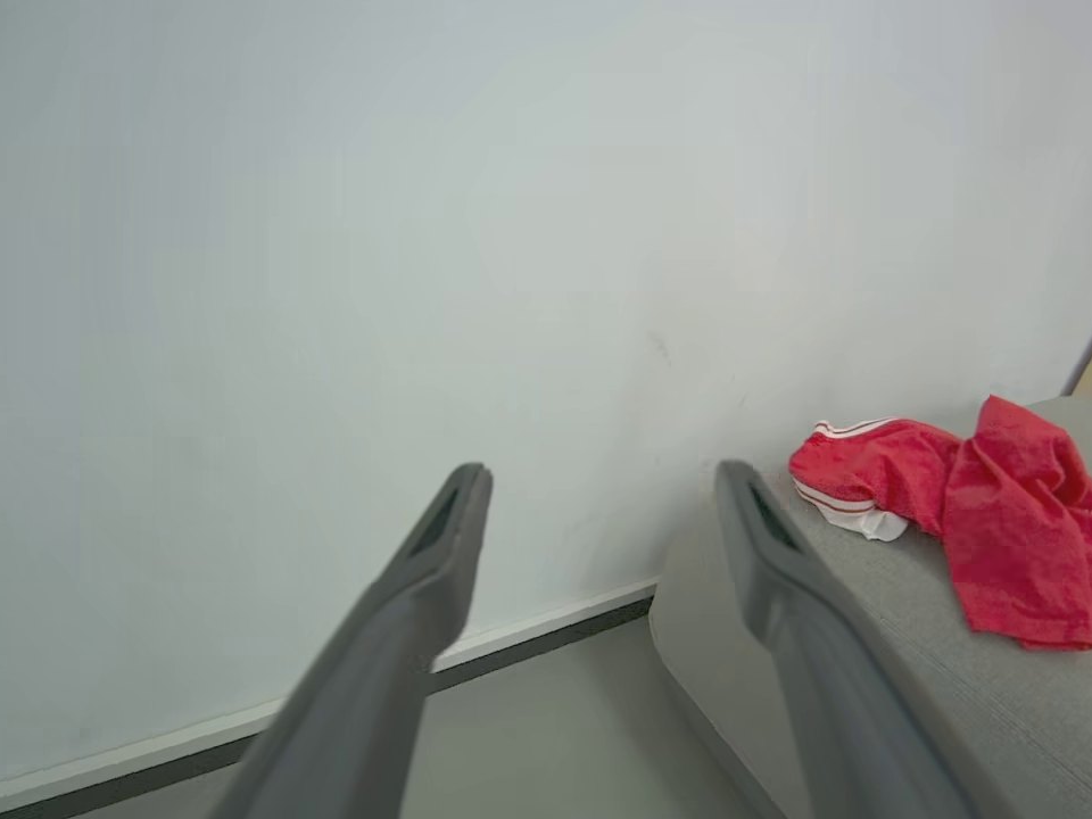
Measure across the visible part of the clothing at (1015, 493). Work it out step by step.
True size ≈ 14.6 cm
Endpoints: (951, 578), (1064, 430)
Apparent size = √((1064 - 951)² + (578 - 430)²) = 186 px
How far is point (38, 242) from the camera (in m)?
0.309
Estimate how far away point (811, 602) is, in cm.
7.1
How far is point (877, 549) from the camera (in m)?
0.490
